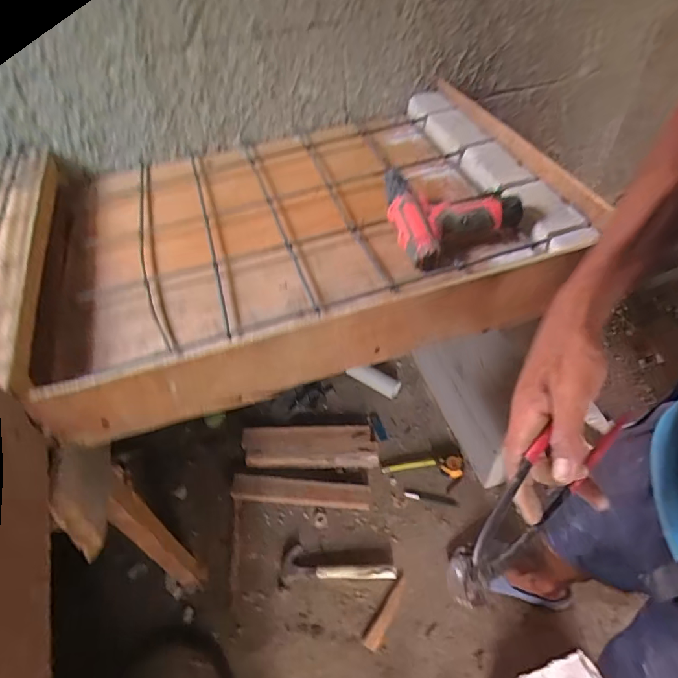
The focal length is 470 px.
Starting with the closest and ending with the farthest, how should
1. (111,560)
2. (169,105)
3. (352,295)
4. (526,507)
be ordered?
1. (526,507)
2. (352,295)
3. (169,105)
4. (111,560)

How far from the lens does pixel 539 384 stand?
1.206 feet

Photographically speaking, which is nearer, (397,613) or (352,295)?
(352,295)

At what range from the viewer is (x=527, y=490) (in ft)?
1.160

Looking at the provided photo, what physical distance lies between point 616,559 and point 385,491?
0.779 metres

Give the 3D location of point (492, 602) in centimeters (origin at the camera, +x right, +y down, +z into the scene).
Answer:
(36.6, 62.6, 111.3)

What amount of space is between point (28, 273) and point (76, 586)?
86.5cm

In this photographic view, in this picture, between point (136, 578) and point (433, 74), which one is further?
point (136, 578)

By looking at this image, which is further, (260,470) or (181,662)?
(260,470)

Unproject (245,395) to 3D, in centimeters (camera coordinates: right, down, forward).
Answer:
(-12.9, 7.8, 65.0)

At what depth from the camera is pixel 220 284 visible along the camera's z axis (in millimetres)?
715

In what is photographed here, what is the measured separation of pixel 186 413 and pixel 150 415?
4.5 cm

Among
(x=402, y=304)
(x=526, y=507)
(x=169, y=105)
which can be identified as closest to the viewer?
(x=526, y=507)

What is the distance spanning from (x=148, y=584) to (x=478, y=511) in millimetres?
906

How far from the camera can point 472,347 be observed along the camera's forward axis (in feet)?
3.390

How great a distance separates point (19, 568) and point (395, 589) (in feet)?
3.015

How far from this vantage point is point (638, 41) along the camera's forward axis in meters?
1.125

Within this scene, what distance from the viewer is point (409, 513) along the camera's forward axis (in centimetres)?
128.9

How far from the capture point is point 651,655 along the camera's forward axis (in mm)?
516

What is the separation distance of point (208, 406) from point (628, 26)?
1268mm

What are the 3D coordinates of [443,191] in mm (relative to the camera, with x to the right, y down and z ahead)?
(184, -259, 822)

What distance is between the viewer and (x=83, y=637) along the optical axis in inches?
43.68

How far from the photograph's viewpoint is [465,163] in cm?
88.0
